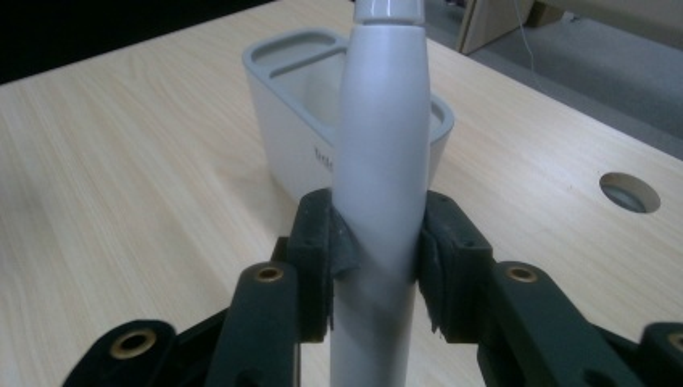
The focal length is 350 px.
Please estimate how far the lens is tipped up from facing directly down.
39°
